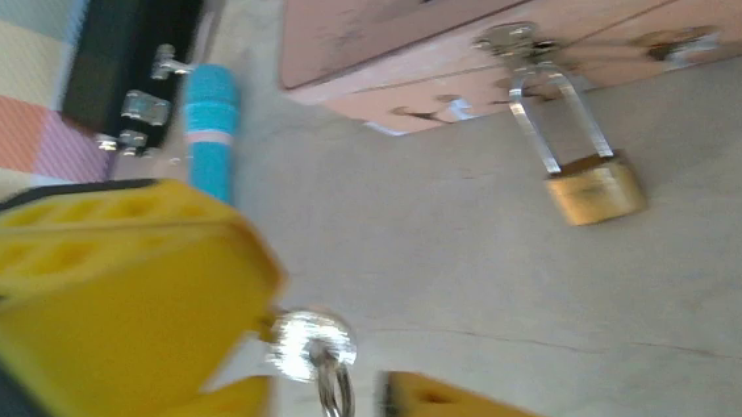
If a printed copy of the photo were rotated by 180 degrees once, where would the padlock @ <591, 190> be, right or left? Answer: Left
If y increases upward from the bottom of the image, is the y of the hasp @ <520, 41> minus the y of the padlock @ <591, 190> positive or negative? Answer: Positive
